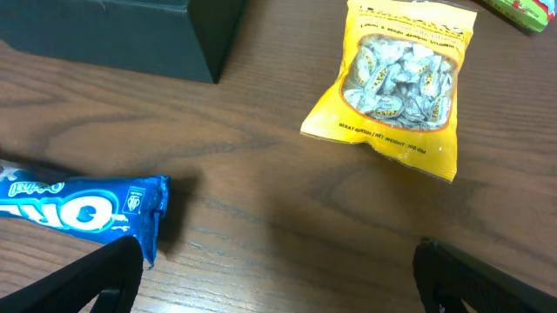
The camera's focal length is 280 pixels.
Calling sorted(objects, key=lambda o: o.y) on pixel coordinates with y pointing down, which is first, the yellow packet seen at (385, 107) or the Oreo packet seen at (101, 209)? the yellow packet
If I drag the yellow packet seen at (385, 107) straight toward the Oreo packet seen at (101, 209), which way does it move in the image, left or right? left
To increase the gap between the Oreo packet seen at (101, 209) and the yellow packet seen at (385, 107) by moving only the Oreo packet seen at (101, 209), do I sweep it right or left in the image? left
